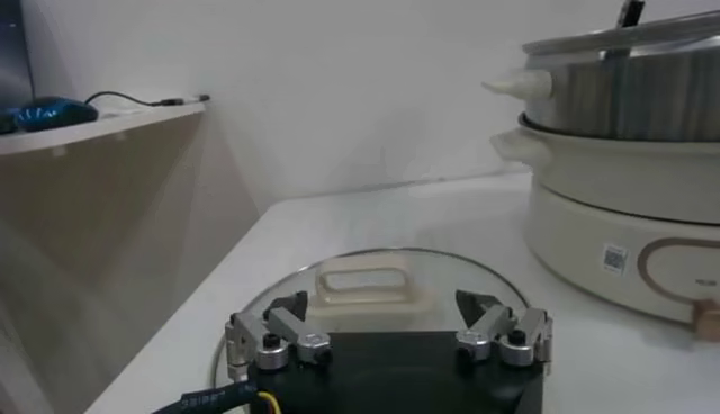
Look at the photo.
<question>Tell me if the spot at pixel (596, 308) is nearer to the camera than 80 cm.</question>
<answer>yes</answer>
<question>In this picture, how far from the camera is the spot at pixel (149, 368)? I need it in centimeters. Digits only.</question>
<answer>33.2</answer>
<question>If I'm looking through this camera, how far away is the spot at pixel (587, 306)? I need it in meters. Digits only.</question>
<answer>0.318</answer>
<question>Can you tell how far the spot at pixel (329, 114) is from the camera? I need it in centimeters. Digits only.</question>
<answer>67.3</answer>
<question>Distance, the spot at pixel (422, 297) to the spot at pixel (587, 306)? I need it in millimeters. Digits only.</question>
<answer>144</answer>
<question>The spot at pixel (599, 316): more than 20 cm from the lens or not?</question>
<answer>yes</answer>
